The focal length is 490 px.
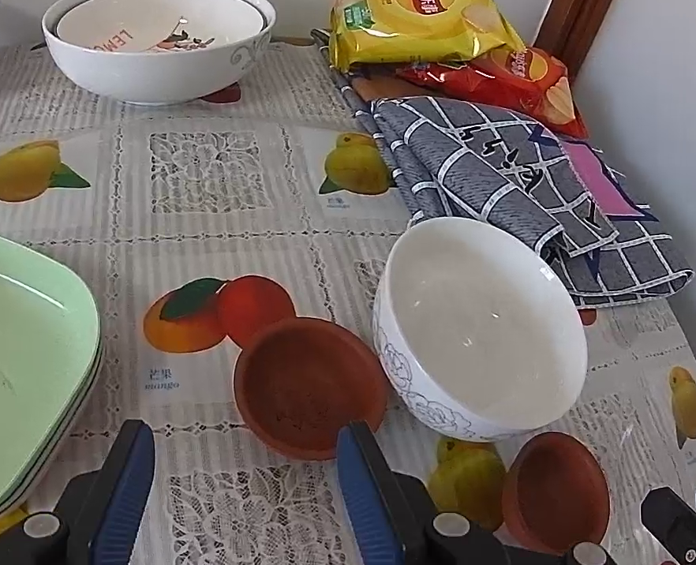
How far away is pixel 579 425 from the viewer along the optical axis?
285mm

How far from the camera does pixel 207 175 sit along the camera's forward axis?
32.1cm

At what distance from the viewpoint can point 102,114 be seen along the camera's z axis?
33.5 centimetres

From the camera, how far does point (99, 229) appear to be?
0.268 m

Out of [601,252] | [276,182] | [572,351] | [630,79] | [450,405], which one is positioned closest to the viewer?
[450,405]

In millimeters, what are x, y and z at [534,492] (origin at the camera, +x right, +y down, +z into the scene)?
(103, 106, 226)

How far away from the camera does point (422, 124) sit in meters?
0.337

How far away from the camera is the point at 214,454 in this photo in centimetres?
21.2

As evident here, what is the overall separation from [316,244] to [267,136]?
0.107 meters

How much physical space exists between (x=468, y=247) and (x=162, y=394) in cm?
18.5

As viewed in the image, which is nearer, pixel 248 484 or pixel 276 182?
pixel 248 484

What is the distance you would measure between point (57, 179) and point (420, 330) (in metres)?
0.253

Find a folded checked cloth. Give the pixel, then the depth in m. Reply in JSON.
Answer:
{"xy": [513, 188], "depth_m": 0.294}

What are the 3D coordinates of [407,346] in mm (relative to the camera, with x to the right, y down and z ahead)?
(26, 27, 207)

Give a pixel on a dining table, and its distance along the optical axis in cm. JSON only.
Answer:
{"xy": [253, 551], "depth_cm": 18.9}

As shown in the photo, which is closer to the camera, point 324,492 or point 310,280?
point 324,492

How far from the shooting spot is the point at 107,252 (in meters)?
0.260

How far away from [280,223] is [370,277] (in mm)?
67

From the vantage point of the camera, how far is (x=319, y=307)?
0.917 ft

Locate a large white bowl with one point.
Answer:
(159, 46)
